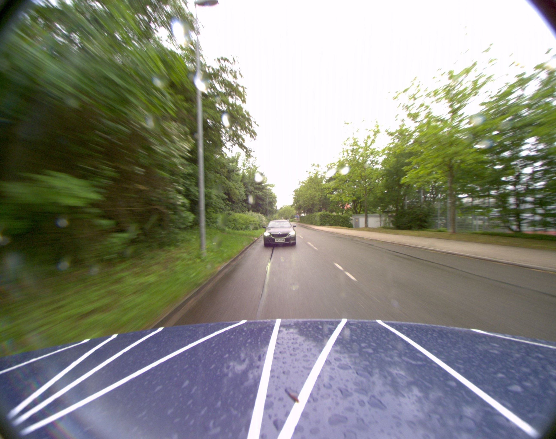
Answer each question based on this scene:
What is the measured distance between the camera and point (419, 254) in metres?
8.53

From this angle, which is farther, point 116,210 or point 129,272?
point 129,272

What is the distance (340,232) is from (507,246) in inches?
473

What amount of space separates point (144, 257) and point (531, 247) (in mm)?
15477

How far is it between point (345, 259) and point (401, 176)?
46.6ft

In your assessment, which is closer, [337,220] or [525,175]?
[525,175]

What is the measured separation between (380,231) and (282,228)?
1060 centimetres

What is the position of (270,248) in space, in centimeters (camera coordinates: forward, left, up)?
(1101, 48, -153)

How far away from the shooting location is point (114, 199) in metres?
4.30

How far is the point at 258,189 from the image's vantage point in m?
38.1

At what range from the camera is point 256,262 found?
25.0 feet

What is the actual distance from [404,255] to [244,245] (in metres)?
7.84

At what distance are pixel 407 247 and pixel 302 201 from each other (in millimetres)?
37931

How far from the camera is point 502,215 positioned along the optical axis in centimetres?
1156

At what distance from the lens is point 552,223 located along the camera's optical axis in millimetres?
9956

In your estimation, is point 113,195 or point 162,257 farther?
point 162,257

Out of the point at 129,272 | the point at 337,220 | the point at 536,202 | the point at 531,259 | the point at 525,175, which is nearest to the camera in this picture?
the point at 129,272

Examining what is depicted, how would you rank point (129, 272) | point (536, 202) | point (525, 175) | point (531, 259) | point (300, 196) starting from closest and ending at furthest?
1. point (129, 272)
2. point (531, 259)
3. point (536, 202)
4. point (525, 175)
5. point (300, 196)

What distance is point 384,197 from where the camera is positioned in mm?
18932

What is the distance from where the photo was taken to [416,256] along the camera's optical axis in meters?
8.25

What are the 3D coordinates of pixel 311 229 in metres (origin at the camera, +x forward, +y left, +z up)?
(27.79, -4.58, -1.12)

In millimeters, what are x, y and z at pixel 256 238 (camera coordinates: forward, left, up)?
(15797, 1859, -1341)

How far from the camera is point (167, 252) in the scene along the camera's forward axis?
805cm
